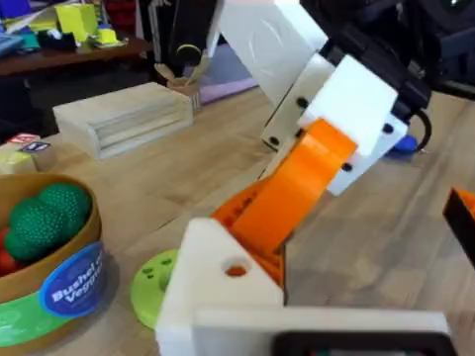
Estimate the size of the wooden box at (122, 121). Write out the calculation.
Actual size: about 21.0 cm
Opposite edges: (63, 136), (191, 104)
Size in the image = sqrt((191 - 63)^2 + (136 - 104)^2) = 132 px
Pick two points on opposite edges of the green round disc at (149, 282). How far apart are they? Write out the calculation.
Actual size: about 6.5 cm
Opposite edges: (138, 319), (159, 255)
Size in the image = sqrt((159 - 138)^2 + (319 - 255)^2) = 67 px
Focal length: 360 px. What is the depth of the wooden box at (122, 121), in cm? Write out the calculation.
Depth = focal length * actual size / size in the image = 360 * 21.0 / 132 = 57.3 cm
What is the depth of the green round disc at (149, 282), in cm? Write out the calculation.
Depth = focal length * actual size / size in the image = 360 * 6.5 / 67 = 34.9 cm
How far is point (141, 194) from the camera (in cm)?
47.9
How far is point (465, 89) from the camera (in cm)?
172.6
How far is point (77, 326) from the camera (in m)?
0.315
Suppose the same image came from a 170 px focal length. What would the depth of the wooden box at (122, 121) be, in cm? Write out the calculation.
Depth = focal length * actual size / size in the image = 170 * 21.0 / 132 = 27.0 cm
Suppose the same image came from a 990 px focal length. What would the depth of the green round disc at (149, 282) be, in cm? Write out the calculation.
Depth = focal length * actual size / size in the image = 990 * 6.5 / 67 = 96.0 cm
